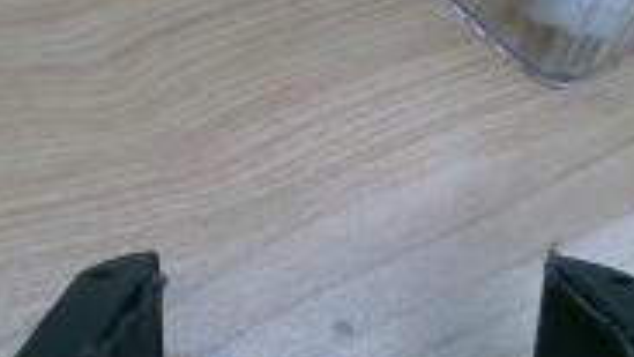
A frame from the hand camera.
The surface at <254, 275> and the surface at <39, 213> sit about 38 millimeters from each other.
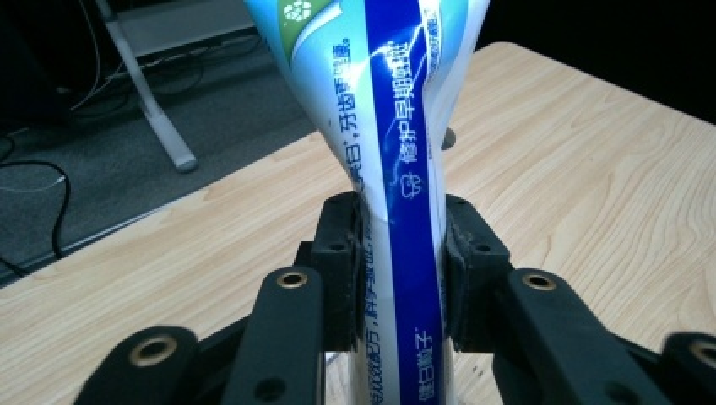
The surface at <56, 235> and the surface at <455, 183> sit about 1208 millimeters from each other.
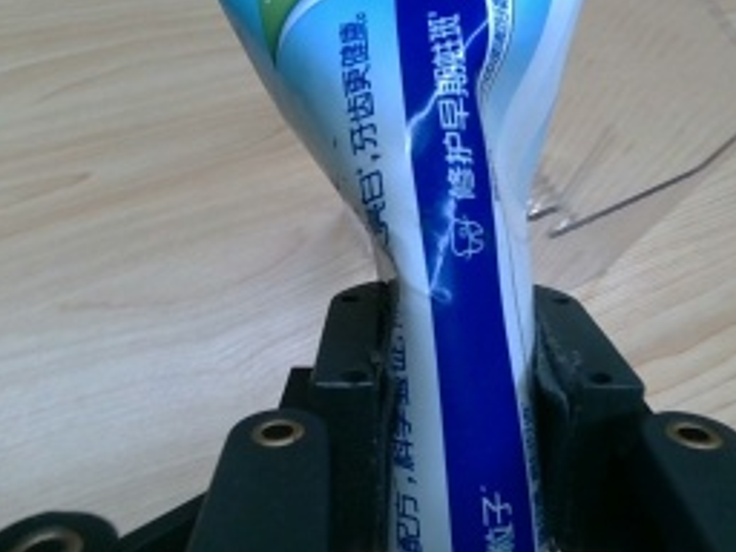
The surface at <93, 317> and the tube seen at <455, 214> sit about 194 millimeters from each other.
